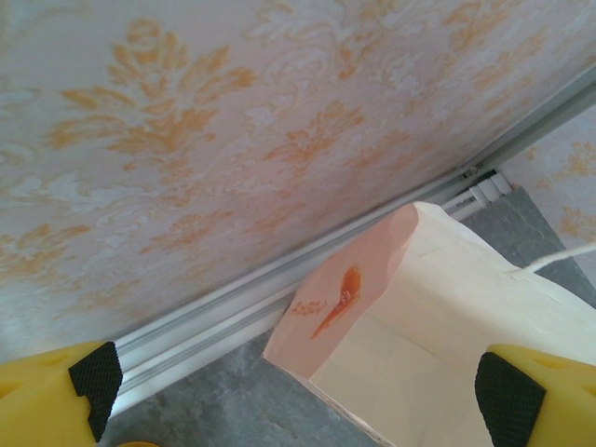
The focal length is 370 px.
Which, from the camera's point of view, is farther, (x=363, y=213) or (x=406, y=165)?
(x=363, y=213)

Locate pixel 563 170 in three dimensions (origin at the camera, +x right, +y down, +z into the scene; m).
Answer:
(0.371, -0.073, 0.497)

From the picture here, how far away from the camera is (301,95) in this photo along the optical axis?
141 millimetres

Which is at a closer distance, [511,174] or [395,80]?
[395,80]

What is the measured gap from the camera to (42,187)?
0.378 feet

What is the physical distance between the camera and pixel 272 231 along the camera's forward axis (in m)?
0.330

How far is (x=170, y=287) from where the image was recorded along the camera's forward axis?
1.070 feet

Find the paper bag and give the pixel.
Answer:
[438, 335]

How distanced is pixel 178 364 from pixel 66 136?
0.345 meters

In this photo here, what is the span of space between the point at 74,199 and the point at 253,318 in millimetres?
319

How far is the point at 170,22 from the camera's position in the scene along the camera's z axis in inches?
3.37

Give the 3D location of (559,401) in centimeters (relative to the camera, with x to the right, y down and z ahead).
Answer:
(4.9, 3.3, 6.7)

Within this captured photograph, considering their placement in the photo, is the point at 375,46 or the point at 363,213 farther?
the point at 363,213

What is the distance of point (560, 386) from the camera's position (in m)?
0.068

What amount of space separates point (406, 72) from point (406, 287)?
99 mm

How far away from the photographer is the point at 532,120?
0.471m

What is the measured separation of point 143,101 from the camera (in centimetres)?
10.4

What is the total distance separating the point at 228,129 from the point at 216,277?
279 millimetres
